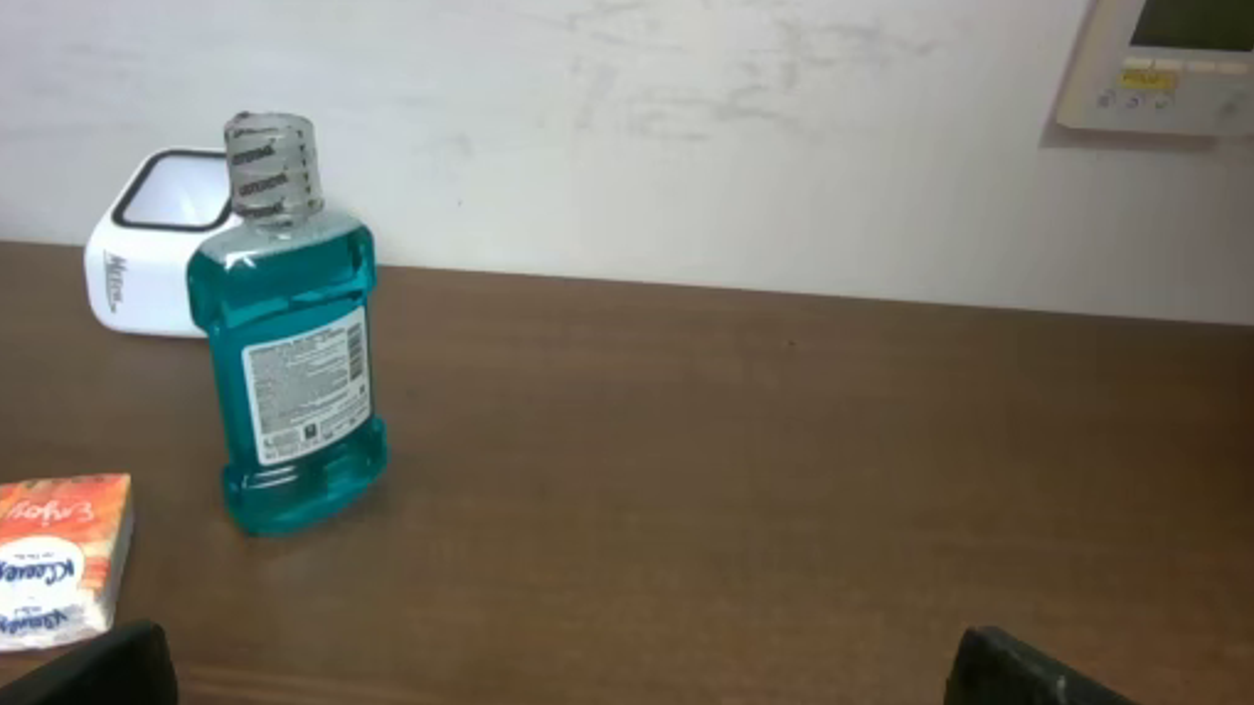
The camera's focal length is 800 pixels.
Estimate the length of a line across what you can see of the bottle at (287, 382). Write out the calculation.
Real size ≈ 17.4 cm
Edges: (271, 115), (297, 528)
Apparent size = √((297 - 271)² + (528 - 115)²) = 414 px
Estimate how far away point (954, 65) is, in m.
0.559
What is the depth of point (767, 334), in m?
0.569
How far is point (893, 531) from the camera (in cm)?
38.4
